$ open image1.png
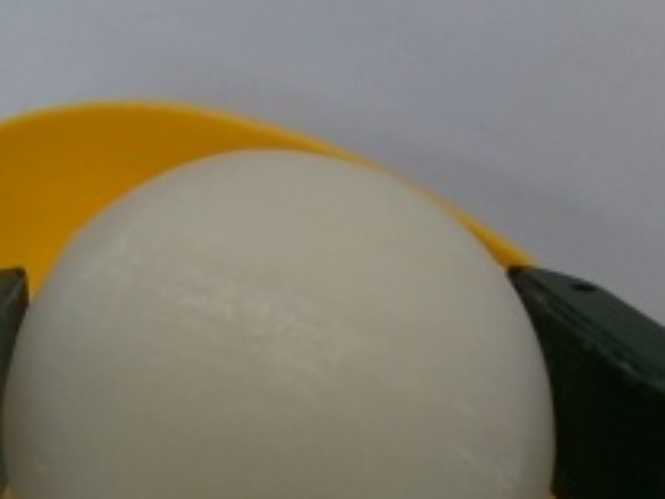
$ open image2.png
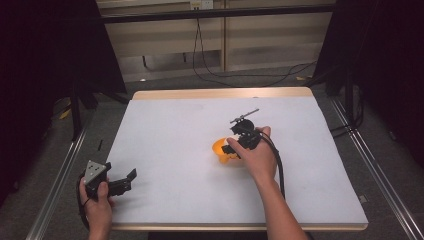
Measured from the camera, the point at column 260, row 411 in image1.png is 7 centimetres away.
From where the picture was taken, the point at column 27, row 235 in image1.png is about 12 centimetres away.
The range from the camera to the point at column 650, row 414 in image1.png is 7 centimetres.
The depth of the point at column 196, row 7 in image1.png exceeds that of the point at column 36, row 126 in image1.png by 7 centimetres.
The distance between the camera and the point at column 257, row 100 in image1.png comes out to 17 centimetres.
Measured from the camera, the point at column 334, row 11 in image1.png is 18 centimetres away.
